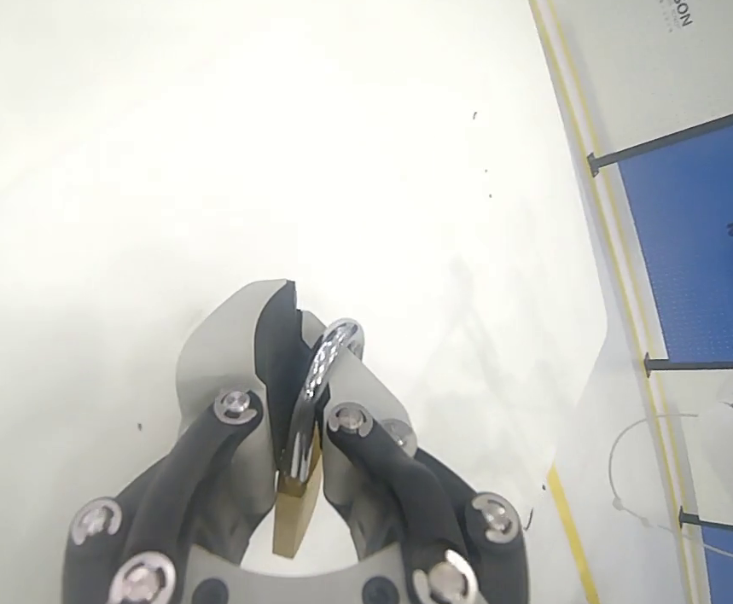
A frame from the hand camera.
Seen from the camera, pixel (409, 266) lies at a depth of 0.257 meters.
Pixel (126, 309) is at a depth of 0.131 meters.
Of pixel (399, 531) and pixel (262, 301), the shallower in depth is pixel (399, 531).
